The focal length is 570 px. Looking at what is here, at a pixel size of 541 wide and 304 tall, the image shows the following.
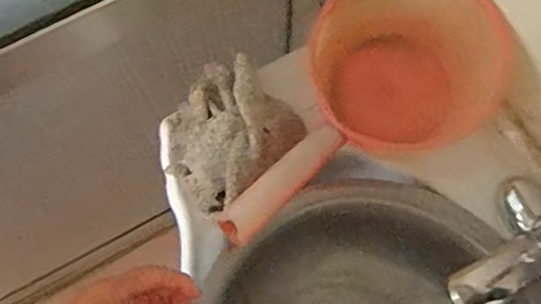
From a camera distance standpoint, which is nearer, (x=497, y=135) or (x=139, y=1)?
(x=139, y=1)

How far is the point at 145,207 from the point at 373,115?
511 mm

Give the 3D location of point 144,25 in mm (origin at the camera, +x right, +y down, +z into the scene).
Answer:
(-117, -118, 533)

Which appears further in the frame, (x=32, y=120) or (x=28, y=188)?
(x=28, y=188)

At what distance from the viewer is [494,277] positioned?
0.495 metres

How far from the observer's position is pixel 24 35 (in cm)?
46.7

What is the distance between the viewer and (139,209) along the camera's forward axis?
0.982 m

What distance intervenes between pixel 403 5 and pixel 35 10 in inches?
13.60

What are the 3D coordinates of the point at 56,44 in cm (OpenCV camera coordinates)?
(-18.4, -9.2, 49.3)

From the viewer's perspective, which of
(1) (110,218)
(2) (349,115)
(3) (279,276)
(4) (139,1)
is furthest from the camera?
(1) (110,218)

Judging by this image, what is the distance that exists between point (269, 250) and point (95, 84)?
24.9 centimetres

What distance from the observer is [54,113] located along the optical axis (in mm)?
603

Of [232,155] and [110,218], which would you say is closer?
[232,155]

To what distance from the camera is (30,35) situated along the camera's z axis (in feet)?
1.543

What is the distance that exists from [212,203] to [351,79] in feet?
0.679

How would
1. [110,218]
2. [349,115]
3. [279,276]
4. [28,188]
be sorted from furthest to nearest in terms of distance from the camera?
[110,218] > [28,188] > [349,115] > [279,276]

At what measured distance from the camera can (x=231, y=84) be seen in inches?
22.23

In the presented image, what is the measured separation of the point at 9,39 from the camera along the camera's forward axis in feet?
1.517

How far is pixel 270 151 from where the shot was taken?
21.18 inches

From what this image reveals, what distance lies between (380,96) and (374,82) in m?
0.016

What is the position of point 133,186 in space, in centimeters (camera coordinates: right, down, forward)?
(-22.0, 5.5, 91.8)

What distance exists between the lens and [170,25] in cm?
55.8

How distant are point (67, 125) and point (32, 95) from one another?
0.365ft
